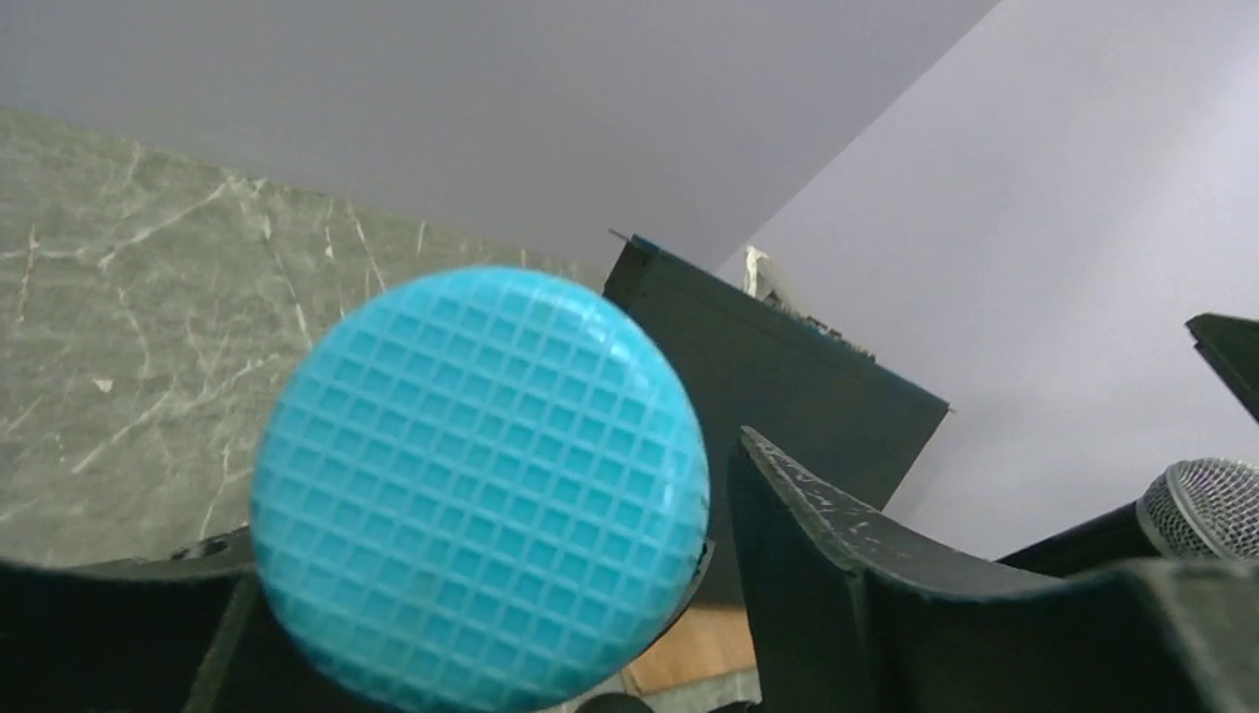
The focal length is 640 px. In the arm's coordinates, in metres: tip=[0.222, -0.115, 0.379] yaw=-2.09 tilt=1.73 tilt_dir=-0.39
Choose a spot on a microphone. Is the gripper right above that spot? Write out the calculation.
Microphone: at (1191, 520)
Spot straight below the gripper: below the picture
Error right in the picture: about 0.268 m
Error up in the picture: about 0.067 m
Picture right, in the arm's axes = (cos(yaw), sin(yaw)) = (cos(-2.09), sin(-2.09)) = (-0.496, -0.868)
Picture up, in the arm's axes = (-sin(yaw), cos(yaw)) = (0.868, -0.496)
Move = error right * picture right + error up * picture up = 0.268 * (-0.496, -0.868) + 0.067 * (0.868, -0.496) = (-0.075, -0.266) m
Goal = tip + move = (0.222, -0.115) + (-0.075, -0.266) = (0.147, -0.381) m
Distance to move = sqrt((-0.075)^2 + (-0.266)^2) = 0.276 m
Lined up (within 0.02 m)? 0.276 >= 0.02, so no
